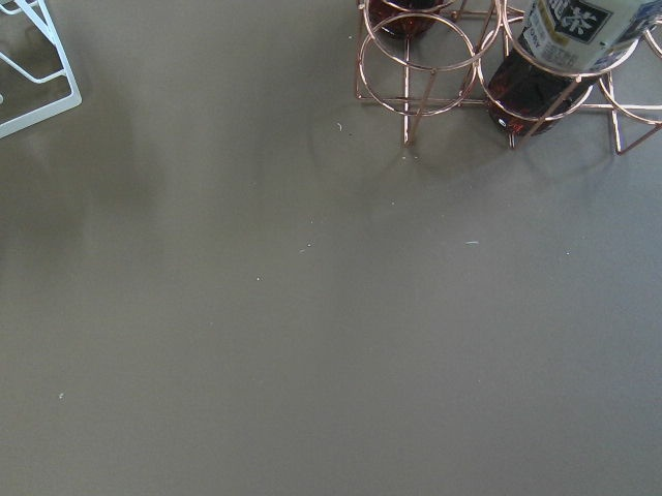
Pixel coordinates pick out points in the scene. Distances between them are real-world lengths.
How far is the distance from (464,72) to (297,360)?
284mm

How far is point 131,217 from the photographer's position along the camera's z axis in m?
0.40

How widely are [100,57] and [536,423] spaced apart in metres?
0.47

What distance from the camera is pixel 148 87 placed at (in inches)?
16.49

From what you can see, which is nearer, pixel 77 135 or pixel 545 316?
pixel 545 316

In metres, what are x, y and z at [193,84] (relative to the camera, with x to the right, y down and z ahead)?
(-0.120, -0.145, 0.419)

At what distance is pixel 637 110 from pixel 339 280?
0.970 ft

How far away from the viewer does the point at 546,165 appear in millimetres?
402

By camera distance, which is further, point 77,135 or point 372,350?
point 77,135

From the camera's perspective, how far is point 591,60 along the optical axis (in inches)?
11.10

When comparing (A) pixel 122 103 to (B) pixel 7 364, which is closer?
(B) pixel 7 364

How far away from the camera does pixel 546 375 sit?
0.36 metres

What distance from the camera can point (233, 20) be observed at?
0.43m

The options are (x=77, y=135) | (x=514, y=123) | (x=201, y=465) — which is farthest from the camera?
(x=77, y=135)

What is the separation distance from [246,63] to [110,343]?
0.26m

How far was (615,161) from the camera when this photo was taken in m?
0.40

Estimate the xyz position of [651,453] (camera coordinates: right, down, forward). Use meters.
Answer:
(0.236, 0.150, 0.353)

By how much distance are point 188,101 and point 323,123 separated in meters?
0.12

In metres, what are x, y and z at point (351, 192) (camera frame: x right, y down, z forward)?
(0.016, -0.048, 0.398)

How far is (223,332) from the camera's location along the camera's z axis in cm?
37.5

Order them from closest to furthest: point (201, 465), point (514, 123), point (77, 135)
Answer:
point (201, 465) < point (514, 123) < point (77, 135)

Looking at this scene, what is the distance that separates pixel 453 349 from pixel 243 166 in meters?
0.23

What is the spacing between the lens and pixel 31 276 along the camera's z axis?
0.39 metres
